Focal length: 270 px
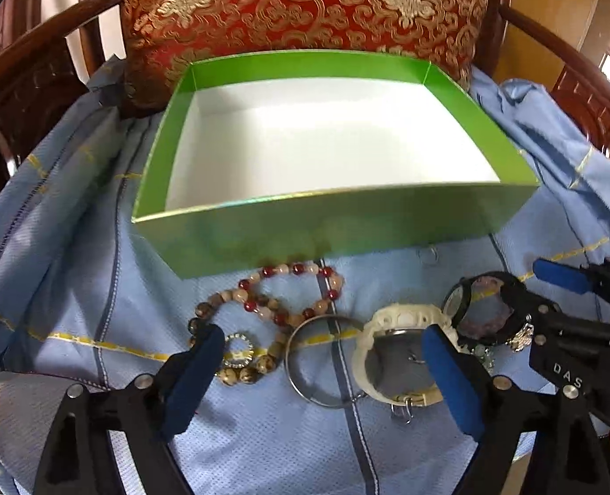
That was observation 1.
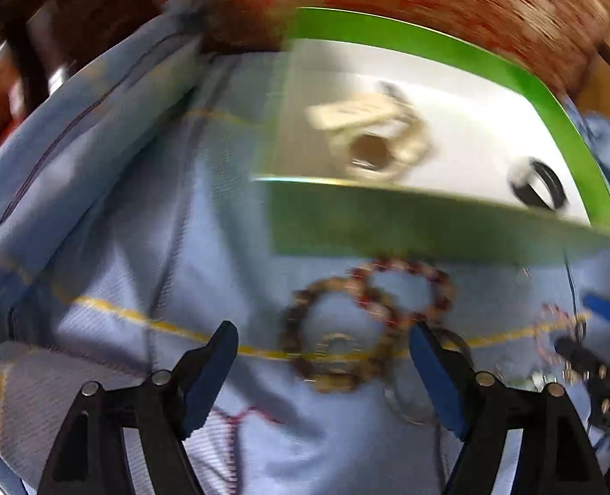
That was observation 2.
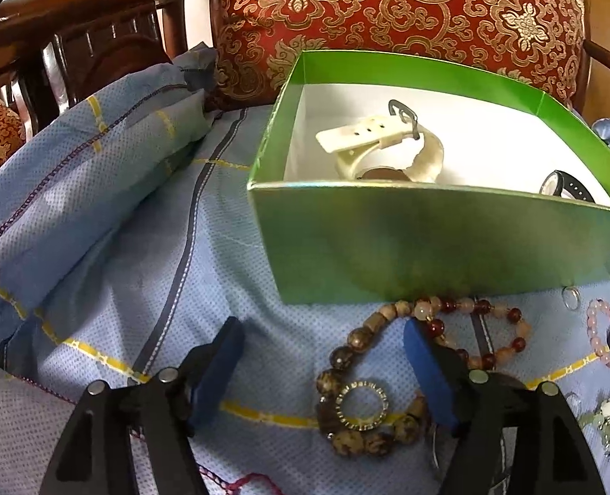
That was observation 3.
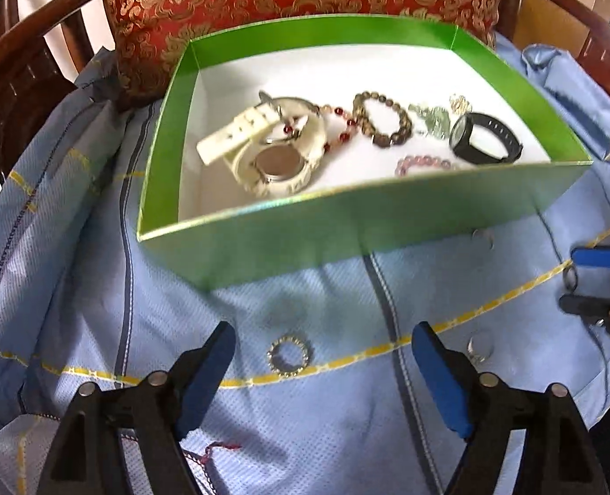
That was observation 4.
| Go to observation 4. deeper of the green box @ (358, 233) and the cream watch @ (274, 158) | cream watch |
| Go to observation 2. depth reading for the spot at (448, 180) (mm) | 182 |
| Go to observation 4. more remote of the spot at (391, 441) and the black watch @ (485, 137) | black watch @ (485, 137) |
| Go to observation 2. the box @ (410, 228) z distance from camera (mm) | 117 |
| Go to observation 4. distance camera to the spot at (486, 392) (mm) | 57 |
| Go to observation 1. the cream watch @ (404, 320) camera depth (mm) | 129 |
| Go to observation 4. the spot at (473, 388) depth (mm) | 60 |
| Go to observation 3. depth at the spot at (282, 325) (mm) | 118 |
